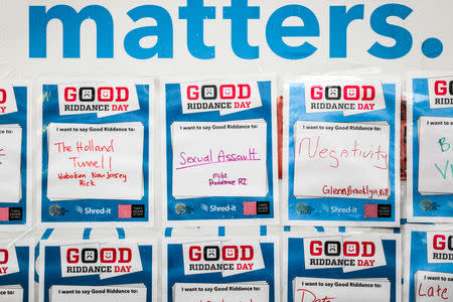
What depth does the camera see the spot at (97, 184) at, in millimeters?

about 890 millimeters

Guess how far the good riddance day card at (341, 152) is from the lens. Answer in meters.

about 0.890 meters

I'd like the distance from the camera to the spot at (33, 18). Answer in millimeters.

about 880 millimeters

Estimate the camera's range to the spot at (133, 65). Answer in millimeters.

about 887 millimeters

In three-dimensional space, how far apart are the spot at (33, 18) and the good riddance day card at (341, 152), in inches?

about 24.5 inches

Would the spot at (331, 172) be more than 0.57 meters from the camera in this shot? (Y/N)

Y

